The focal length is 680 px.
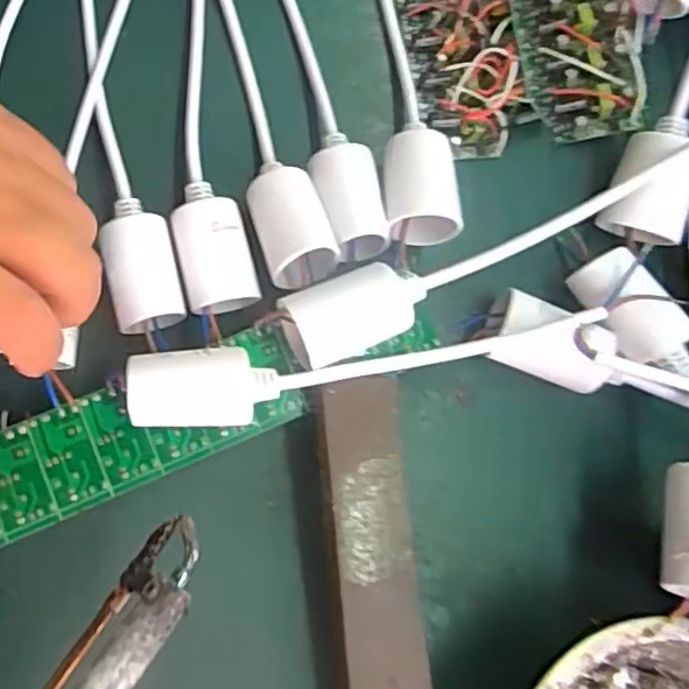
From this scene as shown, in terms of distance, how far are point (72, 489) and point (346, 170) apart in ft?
0.544

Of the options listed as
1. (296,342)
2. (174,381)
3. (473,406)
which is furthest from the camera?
(473,406)

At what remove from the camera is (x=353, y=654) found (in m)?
0.262

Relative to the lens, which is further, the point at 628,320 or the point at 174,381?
the point at 628,320

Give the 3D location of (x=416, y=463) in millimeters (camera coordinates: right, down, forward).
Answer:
(25, 46, 302)

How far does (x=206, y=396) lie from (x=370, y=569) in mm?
85

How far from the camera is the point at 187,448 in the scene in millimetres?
262

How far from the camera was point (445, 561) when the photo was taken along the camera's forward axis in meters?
0.299

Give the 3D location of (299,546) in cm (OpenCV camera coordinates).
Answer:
(-2.2, 7.8, 28.4)

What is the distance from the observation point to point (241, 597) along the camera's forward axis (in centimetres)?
28.4

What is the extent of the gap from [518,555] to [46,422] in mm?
197

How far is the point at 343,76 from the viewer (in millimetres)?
312

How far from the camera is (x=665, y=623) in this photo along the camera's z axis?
274 millimetres

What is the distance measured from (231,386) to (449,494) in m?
0.109

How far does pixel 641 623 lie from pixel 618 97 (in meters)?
0.208

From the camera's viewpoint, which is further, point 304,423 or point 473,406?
point 473,406

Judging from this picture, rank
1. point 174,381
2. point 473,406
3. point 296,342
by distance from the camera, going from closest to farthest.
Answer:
point 174,381 → point 296,342 → point 473,406

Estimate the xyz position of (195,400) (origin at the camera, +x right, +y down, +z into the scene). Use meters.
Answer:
(-0.056, 0.020, 0.244)

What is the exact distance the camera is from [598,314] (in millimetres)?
298

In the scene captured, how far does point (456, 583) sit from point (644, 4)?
261 mm

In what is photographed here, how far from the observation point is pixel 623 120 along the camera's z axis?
0.331 metres

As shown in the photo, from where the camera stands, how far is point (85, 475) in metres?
0.249
